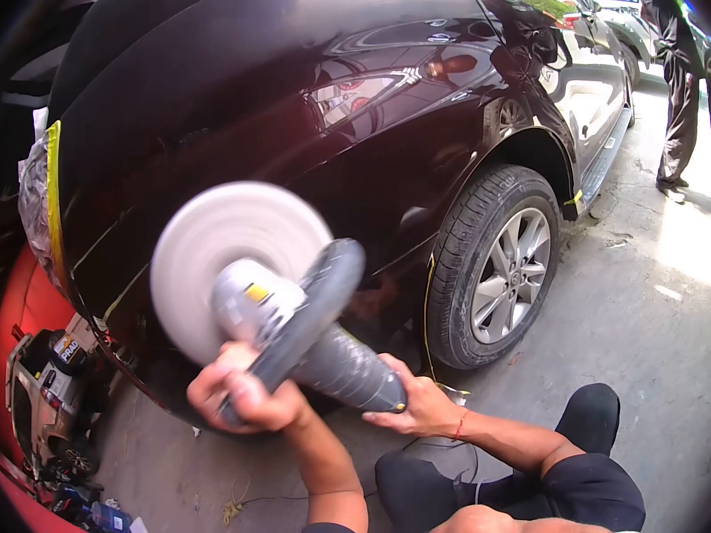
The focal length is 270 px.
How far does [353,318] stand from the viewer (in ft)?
2.016

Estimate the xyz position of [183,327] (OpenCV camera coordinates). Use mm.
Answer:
(-206, 71, 273)

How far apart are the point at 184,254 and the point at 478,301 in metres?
0.660

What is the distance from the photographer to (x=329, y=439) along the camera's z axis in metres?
0.284

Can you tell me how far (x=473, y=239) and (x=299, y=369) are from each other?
45.6cm

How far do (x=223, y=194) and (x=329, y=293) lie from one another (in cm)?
18.2

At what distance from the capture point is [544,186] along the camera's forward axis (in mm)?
623

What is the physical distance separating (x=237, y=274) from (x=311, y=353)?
102 mm

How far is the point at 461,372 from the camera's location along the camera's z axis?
95.3cm

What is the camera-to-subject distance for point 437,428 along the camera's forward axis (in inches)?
12.07

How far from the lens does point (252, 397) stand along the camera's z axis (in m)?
0.164

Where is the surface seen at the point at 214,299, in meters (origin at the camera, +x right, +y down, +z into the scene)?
(-0.134, 0.031, 0.234)

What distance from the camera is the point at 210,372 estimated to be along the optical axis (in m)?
0.170

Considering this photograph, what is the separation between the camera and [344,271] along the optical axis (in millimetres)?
214

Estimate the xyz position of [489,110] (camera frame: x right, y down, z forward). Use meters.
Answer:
(0.600, -0.713, 0.978)

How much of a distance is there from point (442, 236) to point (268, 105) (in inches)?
18.81

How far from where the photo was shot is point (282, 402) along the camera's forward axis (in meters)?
0.186
